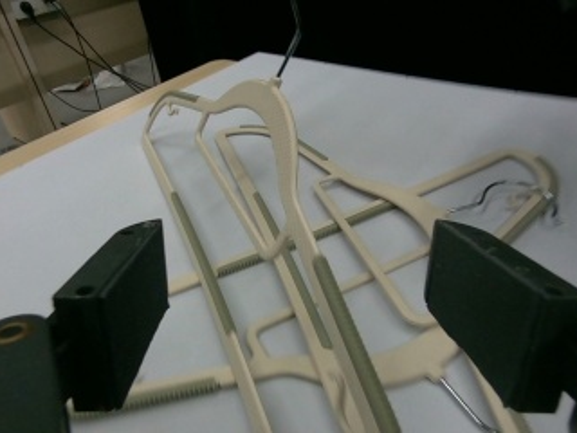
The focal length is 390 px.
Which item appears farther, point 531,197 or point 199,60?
point 199,60

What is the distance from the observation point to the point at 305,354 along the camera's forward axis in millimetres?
218

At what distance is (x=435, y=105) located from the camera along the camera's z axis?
1.457 ft

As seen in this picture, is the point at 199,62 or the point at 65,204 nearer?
the point at 65,204

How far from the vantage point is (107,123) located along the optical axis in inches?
19.92

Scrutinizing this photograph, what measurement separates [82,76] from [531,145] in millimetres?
1645

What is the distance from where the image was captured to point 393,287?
0.825 ft

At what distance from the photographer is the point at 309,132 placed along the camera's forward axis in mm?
415

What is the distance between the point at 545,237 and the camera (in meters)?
0.278

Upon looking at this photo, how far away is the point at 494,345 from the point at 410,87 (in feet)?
1.497

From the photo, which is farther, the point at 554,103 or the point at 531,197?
the point at 554,103

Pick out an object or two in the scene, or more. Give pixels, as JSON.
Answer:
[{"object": "hanger bars", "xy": [334, 298]}]

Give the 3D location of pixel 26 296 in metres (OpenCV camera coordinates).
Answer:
(-0.181, 0.055, 0.257)

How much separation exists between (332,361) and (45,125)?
1707 mm

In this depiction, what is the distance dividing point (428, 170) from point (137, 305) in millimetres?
314

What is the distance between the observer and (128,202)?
336 millimetres

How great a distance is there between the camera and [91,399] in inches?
2.74

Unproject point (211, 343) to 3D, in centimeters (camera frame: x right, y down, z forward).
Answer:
(-4.5, 7.4, 22.6)
